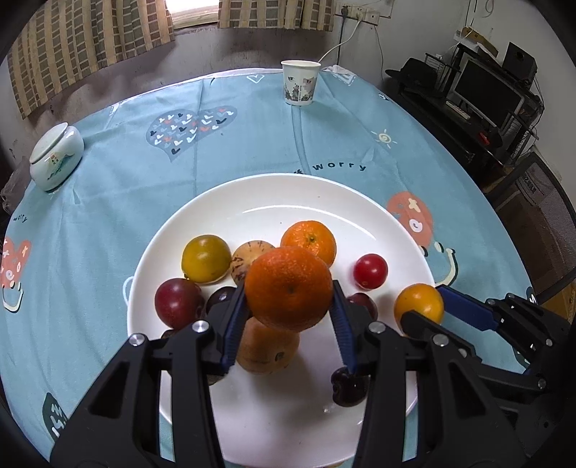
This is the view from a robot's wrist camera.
the wide white ceramic plate located at 288,194 depth (millimeters): 217
range offset the white paper cup located at 301,83 behind the yellow-green round fruit located at 205,257 (millimeters): 176
relative depth the small red cherry-like fruit located at 371,271 wrt the dark red plum located at 178,302 (millimeters): 35
more distant: the bright orange mandarin located at 288,293 or point 189,95: point 189,95
